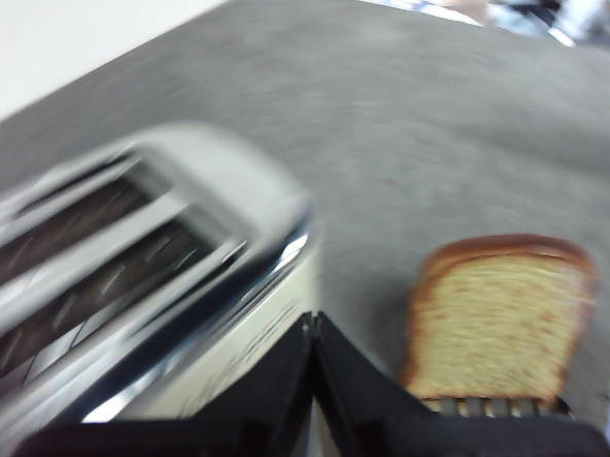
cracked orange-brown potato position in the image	Cracked orange-brown potato not found.
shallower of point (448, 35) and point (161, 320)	point (161, 320)
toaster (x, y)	(129, 264)
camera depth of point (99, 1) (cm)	71.8
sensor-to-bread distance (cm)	30.2
